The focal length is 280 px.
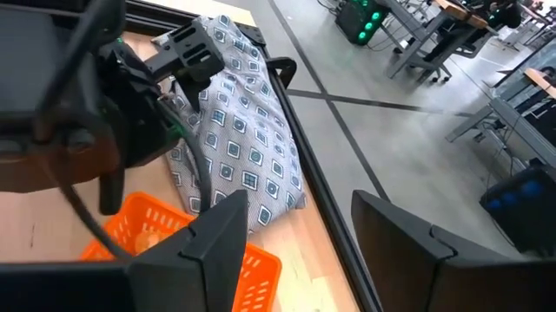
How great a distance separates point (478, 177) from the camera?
8.213 ft

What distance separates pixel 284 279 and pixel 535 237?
8.147 ft

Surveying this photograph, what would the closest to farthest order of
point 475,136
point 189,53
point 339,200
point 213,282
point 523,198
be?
1. point 213,282
2. point 189,53
3. point 339,200
4. point 523,198
5. point 475,136

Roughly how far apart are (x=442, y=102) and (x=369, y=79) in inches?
42.51

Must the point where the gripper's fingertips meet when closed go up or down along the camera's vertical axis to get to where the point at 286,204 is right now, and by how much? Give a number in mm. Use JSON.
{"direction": "down", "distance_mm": 39}

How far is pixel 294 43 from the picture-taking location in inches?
99.45

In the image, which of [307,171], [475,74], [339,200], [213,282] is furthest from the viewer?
[475,74]

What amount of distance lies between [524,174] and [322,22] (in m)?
2.32

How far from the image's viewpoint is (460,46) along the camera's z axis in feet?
9.64

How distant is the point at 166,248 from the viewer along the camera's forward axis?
6.1 centimetres

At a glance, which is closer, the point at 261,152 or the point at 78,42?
the point at 78,42

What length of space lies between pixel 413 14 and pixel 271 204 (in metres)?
3.27

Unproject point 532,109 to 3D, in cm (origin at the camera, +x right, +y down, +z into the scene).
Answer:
(208.9, -36.5, 226.8)

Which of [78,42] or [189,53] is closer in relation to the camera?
[78,42]

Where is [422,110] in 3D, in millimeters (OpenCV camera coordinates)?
(1496, -451, 2863)

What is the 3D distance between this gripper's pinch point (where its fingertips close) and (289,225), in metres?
0.26

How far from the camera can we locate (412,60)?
9.830 ft

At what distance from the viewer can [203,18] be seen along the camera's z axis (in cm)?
41.9

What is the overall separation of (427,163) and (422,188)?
35.3 centimetres

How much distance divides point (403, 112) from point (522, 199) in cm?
113.4

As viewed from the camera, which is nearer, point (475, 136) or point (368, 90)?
point (368, 90)

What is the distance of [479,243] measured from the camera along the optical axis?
6.384 feet

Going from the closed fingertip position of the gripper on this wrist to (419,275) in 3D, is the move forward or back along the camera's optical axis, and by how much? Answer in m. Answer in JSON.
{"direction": "back", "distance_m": 0.043}

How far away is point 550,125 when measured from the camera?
2163 mm

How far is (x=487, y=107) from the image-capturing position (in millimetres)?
2476

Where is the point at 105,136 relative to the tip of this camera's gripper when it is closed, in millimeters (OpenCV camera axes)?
(-95, -27, 30)

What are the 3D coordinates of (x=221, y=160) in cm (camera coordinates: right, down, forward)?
(-6.1, 0.7, 31.7)
